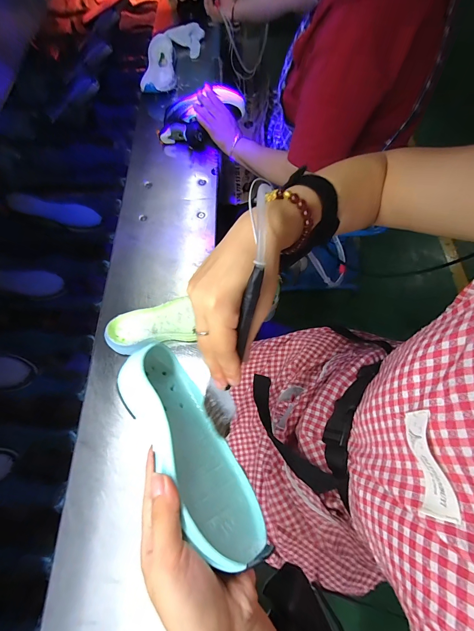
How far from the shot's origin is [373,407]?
0.875 feet

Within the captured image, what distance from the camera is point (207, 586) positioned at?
0.565 ft

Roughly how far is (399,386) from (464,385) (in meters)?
0.061

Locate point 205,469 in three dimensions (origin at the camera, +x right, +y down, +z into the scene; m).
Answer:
(-0.027, 0.131, 0.246)

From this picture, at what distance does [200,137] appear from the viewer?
0.742 meters

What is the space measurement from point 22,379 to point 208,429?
50.5cm

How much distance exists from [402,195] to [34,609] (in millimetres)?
792

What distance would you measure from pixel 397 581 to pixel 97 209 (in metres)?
1.069

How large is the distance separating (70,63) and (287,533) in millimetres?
1643

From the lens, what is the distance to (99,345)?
1.873 feet

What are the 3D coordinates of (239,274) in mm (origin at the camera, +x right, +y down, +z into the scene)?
(2, -29, 207)

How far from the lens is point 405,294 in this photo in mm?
1227

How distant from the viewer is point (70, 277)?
0.691 meters

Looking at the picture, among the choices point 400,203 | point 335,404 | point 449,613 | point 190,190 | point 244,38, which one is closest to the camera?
point 449,613

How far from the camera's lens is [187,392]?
29.6 centimetres

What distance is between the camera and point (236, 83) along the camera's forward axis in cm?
108.8

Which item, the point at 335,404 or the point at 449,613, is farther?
the point at 335,404

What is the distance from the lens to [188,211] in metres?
0.701

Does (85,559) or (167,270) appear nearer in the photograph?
(85,559)

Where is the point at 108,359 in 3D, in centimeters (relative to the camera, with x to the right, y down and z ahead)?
(-24.9, 8.6, 55.8)

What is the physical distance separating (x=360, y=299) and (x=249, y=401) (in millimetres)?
965

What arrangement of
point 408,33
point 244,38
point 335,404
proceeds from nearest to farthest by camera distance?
point 335,404, point 408,33, point 244,38

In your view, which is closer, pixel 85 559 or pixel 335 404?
pixel 335 404
